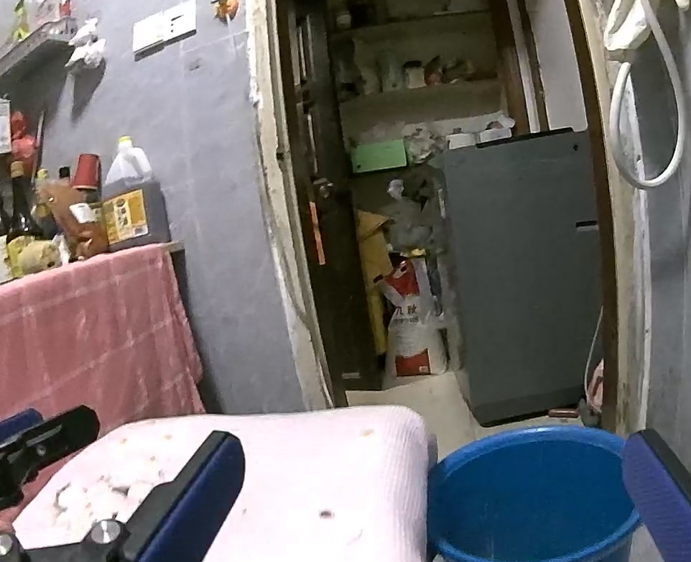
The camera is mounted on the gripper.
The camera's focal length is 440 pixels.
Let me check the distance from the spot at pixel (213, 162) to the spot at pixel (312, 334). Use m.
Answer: 0.424 m
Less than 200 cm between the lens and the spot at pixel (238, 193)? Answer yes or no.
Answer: yes
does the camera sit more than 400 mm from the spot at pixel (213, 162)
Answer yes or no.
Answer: yes
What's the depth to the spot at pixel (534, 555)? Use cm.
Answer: 53.7 cm
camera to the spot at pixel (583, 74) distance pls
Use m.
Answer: 0.822 m
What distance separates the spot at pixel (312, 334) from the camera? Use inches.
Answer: 37.1 in
